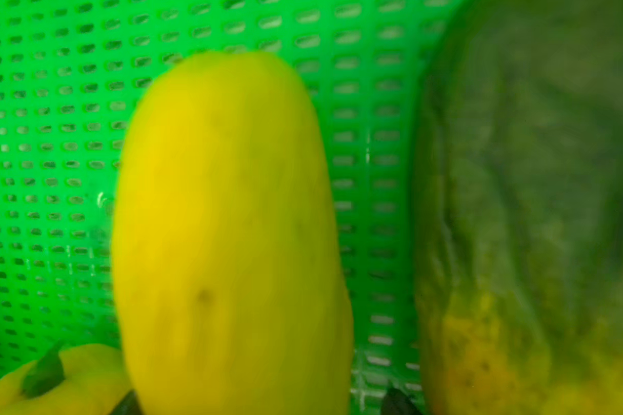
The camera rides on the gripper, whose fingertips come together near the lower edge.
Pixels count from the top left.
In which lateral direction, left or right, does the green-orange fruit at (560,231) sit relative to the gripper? right
